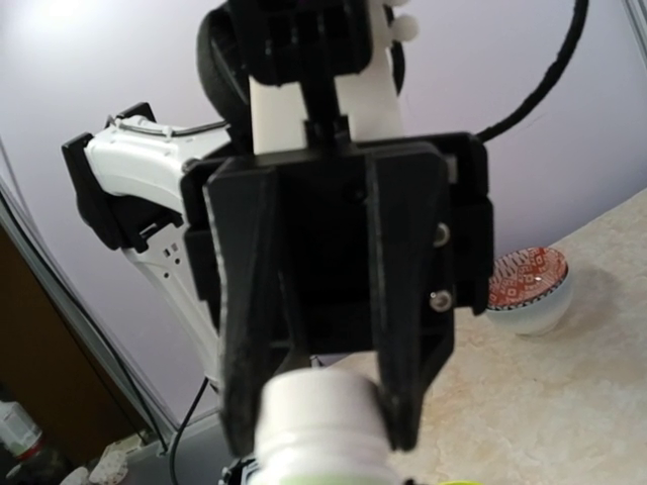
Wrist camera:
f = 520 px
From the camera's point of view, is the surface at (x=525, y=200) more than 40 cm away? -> Yes
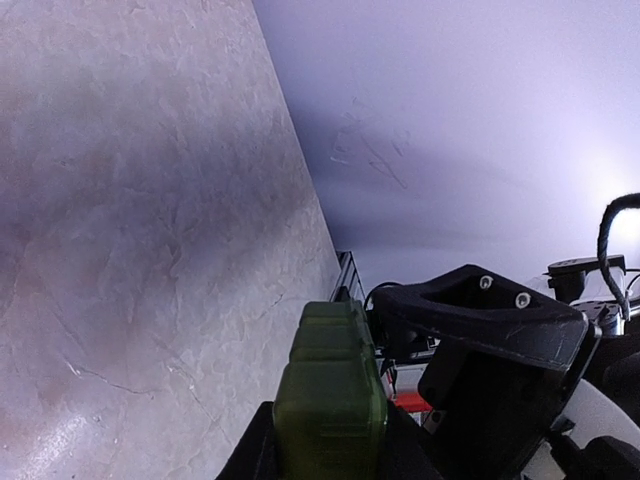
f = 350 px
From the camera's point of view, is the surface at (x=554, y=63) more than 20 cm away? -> Yes
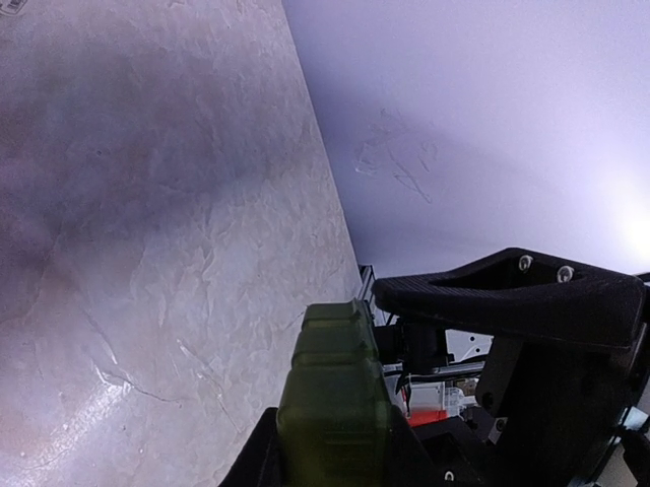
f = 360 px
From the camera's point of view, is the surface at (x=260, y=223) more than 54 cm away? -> No
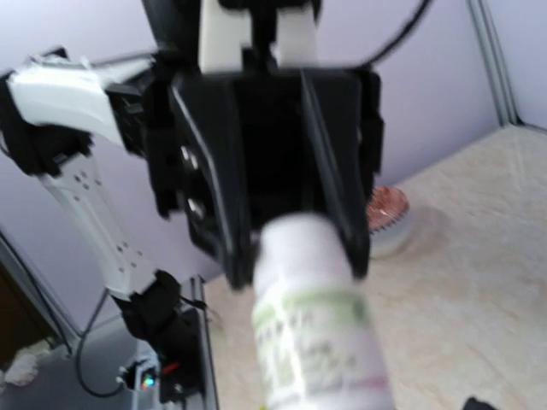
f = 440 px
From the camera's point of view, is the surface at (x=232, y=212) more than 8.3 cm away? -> Yes
